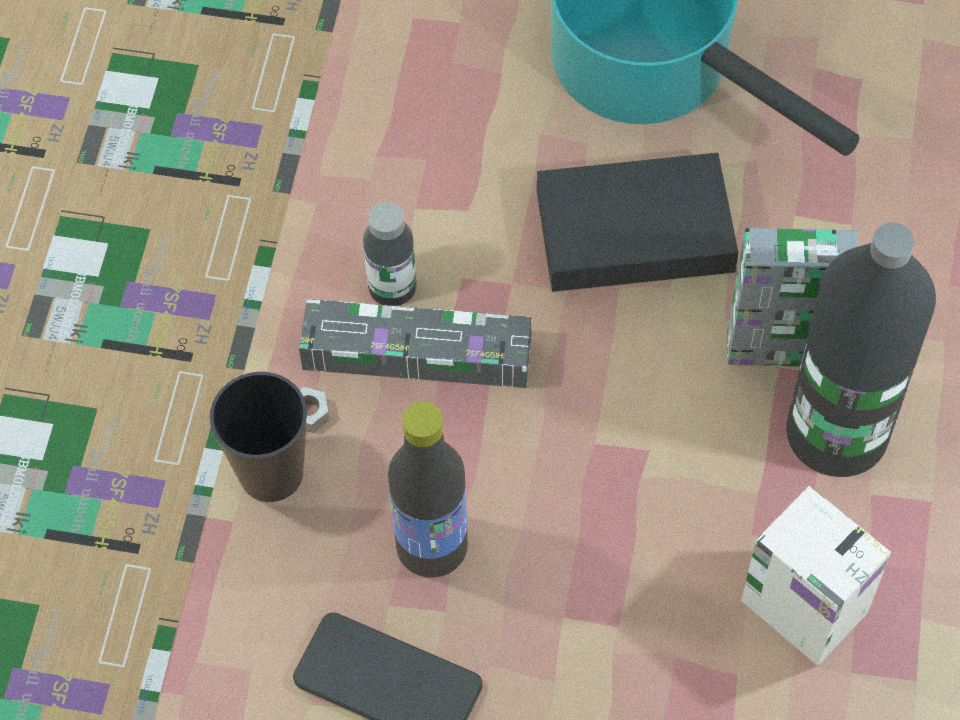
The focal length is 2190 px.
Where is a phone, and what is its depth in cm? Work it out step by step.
Position in the image: (383, 675)
Endpoints: (307, 646), (468, 715)
Span in the image = √((468 - 307)² + (715 - 646)²) = 175 px
Real span ≈ 14.3 cm
Depth = focal length × real span / span in the image = 2190 × 14.3 / 175 = 179.0 cm
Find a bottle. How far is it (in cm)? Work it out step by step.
Position in the image: (389, 256)
Endpoints: (365, 256), (413, 252)
Span in the image = √((413 - 365)² + (256 - 252)²) = 48 px
Real span ≈ 4.1 cm
Depth = focal length × real span / span in the image = 2190 × 4.1 / 48 = 187.1 cm
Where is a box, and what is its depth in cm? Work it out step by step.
Position in the image: (636, 222)
Endpoints: (543, 231), (729, 212)
Span in the image = √((729 - 543)² + (231 - 212)²) = 187 px
Real span ≈ 16.6 cm
Depth = focal length × real span / span in the image = 2190 × 16.6 / 187 = 194.4 cm
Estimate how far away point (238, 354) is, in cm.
271.9
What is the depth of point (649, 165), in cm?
196.1
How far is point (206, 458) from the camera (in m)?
2.65
